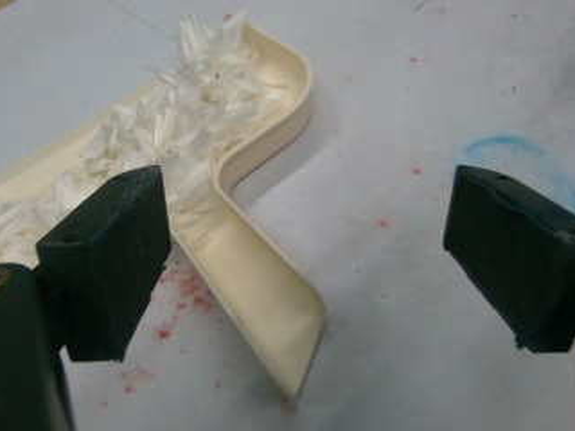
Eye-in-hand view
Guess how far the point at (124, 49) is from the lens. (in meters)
0.253
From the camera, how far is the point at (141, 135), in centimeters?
17.2
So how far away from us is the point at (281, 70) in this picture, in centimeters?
19.8
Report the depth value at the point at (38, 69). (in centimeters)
25.9
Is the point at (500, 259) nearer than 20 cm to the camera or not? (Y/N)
Y
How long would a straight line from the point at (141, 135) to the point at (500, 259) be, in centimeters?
14.8
